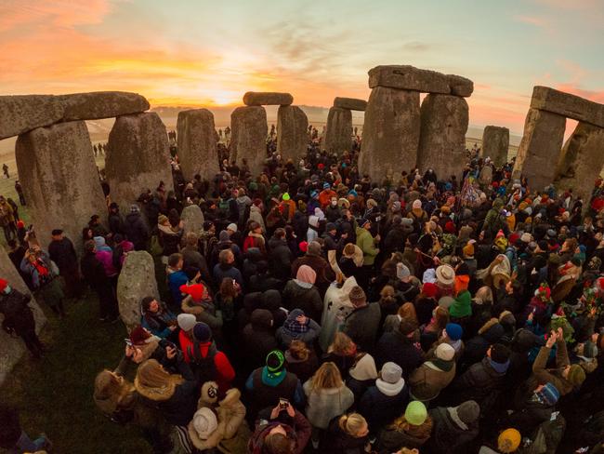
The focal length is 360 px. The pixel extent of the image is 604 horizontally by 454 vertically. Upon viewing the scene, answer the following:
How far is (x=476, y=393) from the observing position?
4727 mm

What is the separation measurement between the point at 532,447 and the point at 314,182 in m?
9.98

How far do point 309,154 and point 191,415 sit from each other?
17893 mm

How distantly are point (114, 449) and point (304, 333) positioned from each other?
3.27 metres

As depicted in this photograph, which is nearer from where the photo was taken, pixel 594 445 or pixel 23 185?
pixel 594 445

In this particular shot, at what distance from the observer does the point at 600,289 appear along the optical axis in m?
6.27

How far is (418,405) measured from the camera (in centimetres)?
380

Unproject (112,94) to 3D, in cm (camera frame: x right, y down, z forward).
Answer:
(-575, -402, 1082)

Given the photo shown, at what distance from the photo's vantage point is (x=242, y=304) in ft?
20.2

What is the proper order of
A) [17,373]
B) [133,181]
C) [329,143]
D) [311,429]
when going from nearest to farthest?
[311,429], [17,373], [133,181], [329,143]

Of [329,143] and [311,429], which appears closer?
[311,429]

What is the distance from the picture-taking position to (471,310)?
579cm

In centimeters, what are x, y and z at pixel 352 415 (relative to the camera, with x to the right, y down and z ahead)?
(55, 204, 386)

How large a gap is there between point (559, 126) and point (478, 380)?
56.1ft

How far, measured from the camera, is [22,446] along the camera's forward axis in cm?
399

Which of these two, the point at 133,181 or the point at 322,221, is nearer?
the point at 322,221

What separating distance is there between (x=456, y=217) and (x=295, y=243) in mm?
5812

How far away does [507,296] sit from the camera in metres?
6.30

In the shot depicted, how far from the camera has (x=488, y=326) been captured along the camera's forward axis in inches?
204

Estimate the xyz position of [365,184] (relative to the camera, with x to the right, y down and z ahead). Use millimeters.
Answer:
(2437, -1619, 13633)

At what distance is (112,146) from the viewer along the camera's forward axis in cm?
1155

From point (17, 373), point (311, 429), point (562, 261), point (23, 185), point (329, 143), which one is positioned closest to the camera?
point (311, 429)

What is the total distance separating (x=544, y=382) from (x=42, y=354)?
820 cm
